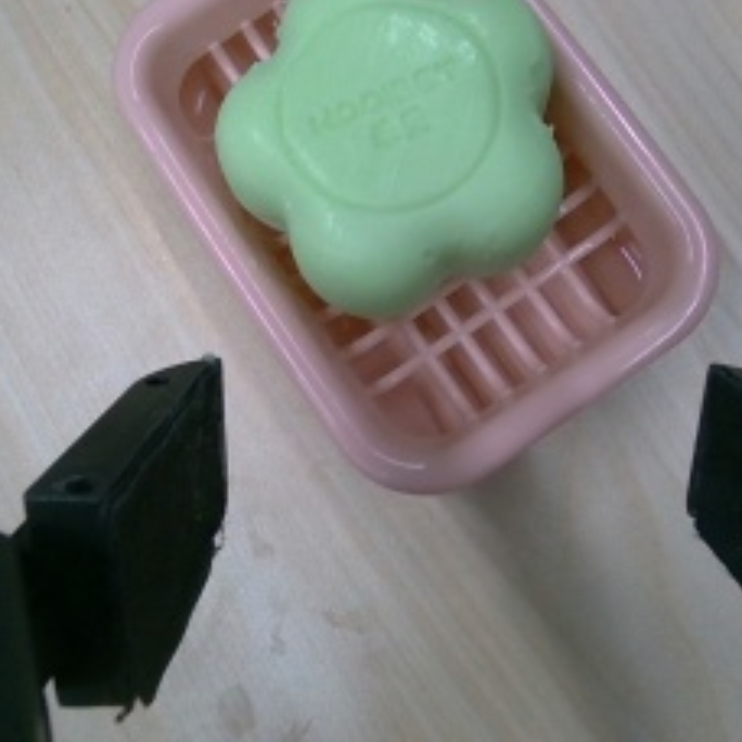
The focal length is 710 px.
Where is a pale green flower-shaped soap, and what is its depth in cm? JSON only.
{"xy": [388, 151], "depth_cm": 12.2}
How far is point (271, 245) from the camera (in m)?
0.146
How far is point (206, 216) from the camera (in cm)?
14.4
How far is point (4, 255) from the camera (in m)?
0.182
